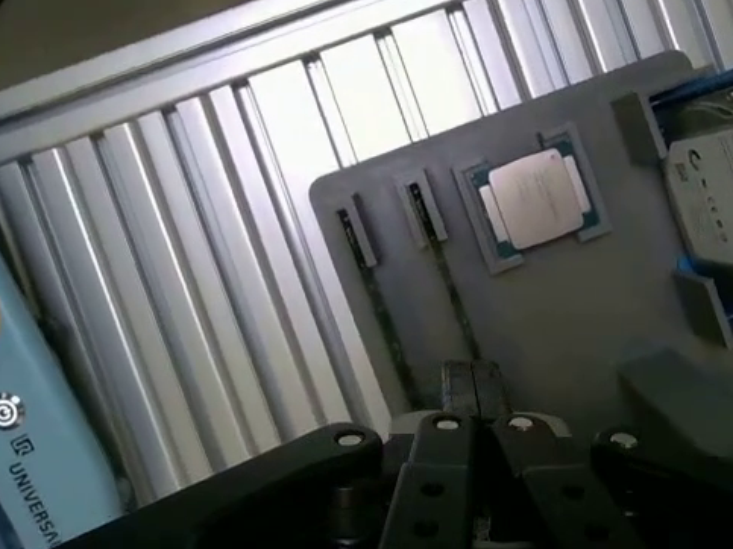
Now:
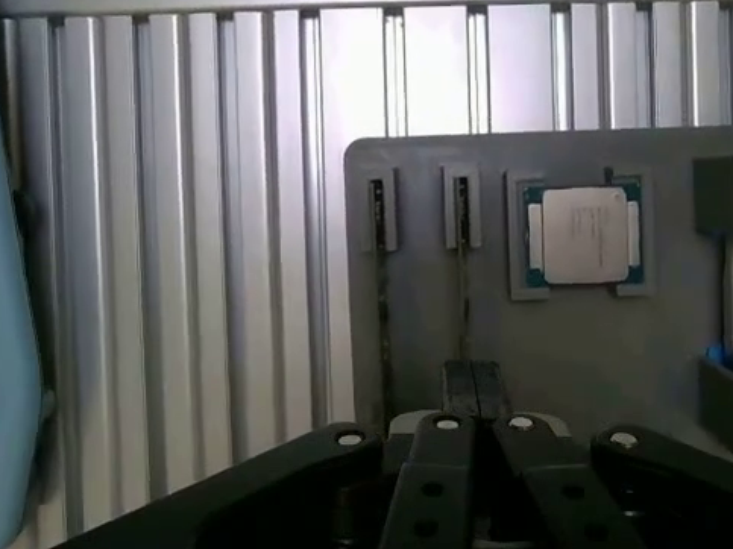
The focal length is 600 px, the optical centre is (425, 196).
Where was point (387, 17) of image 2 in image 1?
[308, 64]
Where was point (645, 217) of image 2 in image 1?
[583, 166]
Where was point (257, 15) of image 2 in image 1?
[195, 100]
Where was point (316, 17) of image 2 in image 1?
[247, 85]
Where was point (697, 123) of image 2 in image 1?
[605, 69]
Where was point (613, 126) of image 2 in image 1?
[533, 95]
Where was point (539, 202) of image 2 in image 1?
[487, 183]
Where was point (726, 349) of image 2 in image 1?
[691, 257]
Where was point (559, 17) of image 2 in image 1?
[456, 16]
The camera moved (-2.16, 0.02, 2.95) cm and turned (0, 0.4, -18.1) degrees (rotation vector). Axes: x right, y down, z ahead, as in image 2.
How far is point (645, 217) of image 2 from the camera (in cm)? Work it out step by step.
Same point in image 1: (583, 166)
Lens distortion: small
With the camera's turn undone = (583, 166) rotated by (0, -0.4, 18.1) degrees = (580, 216)
Disparity in x = 580 - 645 = -65 px
Pixels from centre = 580 - 425 = 155 px
Depth = (focal length · move right - pixels from centre · move ahead) / disparity = (600 · (-2.16) - 155 · 2.95) / (-65) = (-1296 - 457.25) / (-65) = -1753.25 / (-65) = 27.0 cm
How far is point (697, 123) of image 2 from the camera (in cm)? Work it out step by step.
Same point in image 1: (605, 69)
Lens distortion: small
With the camera's turn undone = (605, 69) rotated by (0, -0.4, 18.1) degrees = (631, 131)
Disparity in x = 631 - 697 = -66 px
Pixels from centre = 631 - 425 = 206 px
Depth = (focal length · move right - pixels from centre · move ahead) / disparity = (600 · (-2.16) - 206 · 2.95) / (-66) = (-1296 - 607.7) / (-66) = -1903.7 / (-66) = 28.8 cm
